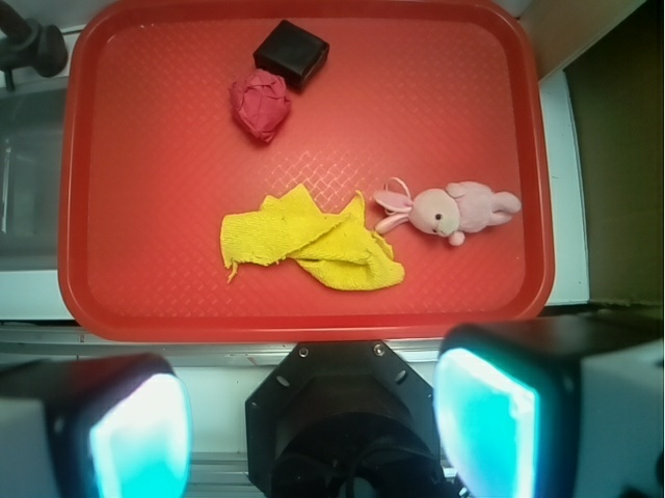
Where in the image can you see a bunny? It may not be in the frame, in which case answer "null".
(450, 208)
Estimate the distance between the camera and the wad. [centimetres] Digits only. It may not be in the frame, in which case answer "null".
27
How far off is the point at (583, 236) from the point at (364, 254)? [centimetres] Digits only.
21
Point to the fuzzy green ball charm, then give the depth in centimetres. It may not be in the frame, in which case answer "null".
null
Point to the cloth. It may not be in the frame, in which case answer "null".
(311, 245)
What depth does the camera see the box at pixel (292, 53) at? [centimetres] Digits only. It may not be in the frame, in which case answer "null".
27
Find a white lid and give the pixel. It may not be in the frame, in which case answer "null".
null
